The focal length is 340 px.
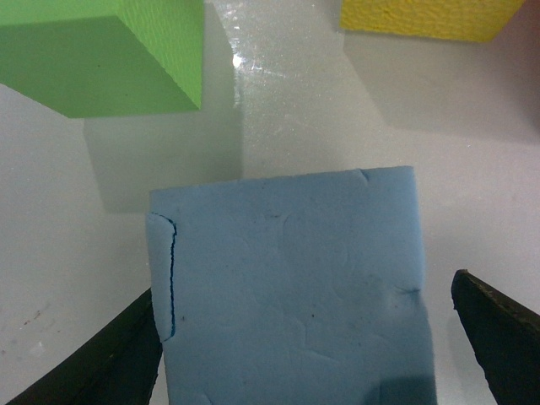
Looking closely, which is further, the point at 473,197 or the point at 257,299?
the point at 473,197

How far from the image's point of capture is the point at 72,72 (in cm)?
11.1

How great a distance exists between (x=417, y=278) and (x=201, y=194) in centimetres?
5.2

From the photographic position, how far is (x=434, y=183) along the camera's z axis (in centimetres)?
14.3

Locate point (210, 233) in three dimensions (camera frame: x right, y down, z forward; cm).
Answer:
(-1.4, 0.6, 7.8)

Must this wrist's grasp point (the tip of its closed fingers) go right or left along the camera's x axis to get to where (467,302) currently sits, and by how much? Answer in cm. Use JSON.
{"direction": "right", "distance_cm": 4.7}

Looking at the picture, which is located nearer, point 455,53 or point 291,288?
point 291,288

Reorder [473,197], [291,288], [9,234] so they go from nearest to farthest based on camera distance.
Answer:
[291,288]
[473,197]
[9,234]

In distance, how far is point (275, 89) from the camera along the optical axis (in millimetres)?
156

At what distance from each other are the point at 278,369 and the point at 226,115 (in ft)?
0.386

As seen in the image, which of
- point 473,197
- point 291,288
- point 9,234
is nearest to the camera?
point 291,288

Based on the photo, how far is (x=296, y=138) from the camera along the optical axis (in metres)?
0.153

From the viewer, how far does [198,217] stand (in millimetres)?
78

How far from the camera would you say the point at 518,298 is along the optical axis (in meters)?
0.134

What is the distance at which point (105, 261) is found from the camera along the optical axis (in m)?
0.156

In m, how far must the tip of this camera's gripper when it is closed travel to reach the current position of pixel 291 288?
0.026

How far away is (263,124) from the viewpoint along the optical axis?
15.5cm

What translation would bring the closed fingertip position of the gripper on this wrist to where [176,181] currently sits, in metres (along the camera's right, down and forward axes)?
(-0.051, -0.034, 0.056)

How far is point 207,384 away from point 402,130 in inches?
4.95

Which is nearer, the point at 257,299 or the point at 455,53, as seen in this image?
the point at 257,299

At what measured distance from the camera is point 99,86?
12.3cm

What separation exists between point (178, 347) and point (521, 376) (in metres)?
0.078

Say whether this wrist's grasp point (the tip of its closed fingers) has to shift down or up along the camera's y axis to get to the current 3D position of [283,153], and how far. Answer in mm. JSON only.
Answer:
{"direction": "up", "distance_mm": 47}

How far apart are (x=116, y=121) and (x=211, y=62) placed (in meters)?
0.054

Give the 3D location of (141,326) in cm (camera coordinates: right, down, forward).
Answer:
(-3.1, 2.8, 7.9)

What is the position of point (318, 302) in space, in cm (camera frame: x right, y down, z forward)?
(1.1, 2.1, 7.4)

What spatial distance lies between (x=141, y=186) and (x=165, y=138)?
0.026 m
